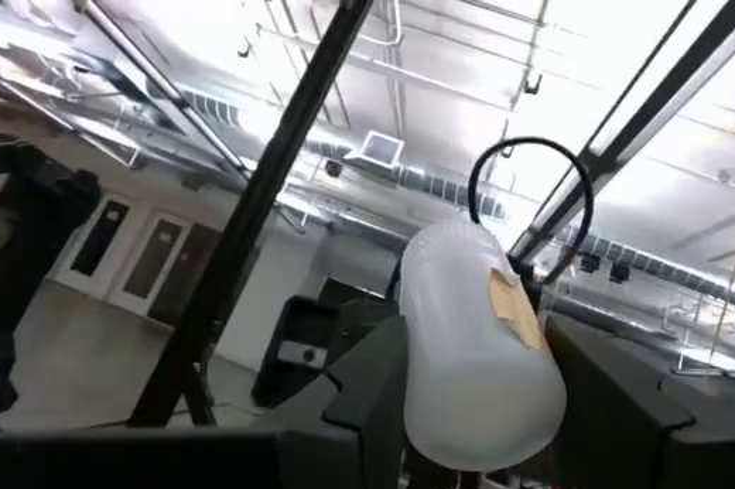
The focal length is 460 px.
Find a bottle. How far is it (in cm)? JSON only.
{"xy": [484, 393], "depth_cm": 8.0}
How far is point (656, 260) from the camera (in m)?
3.545
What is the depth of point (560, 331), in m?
0.095
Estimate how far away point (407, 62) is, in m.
2.753
